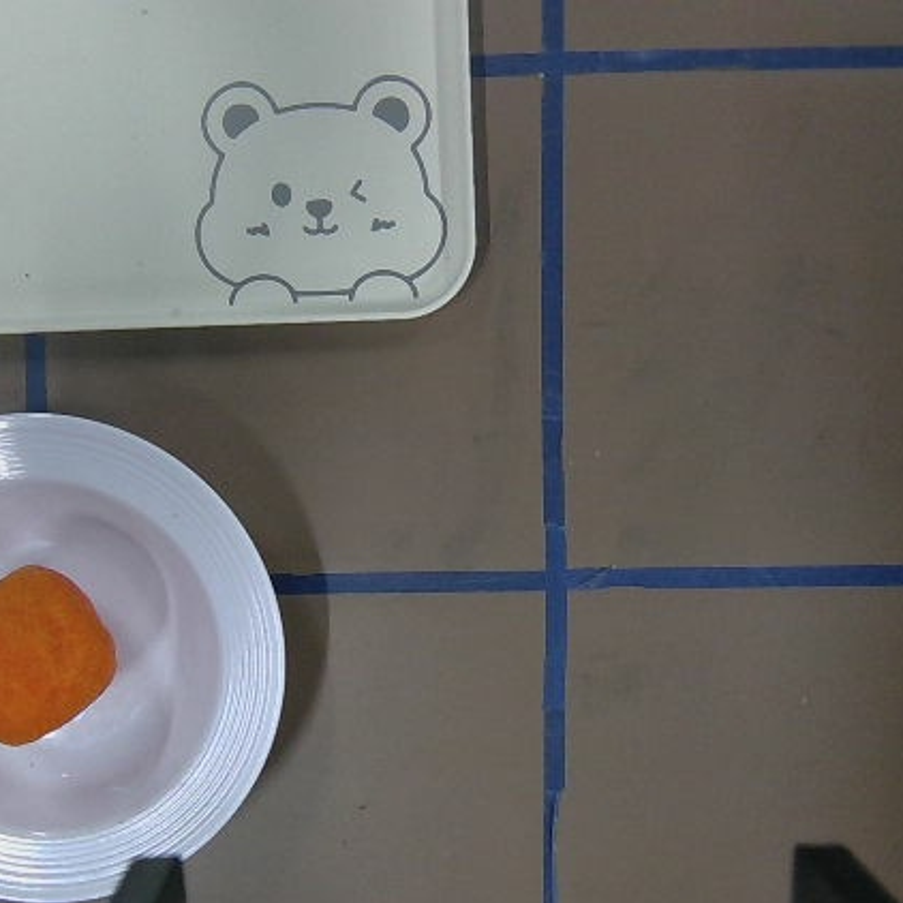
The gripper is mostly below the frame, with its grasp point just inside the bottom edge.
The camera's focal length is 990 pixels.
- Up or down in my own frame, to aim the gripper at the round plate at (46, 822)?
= down
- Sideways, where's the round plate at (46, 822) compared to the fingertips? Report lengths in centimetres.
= 18.4 left
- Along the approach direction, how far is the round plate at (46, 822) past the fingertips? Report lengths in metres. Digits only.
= 0.296
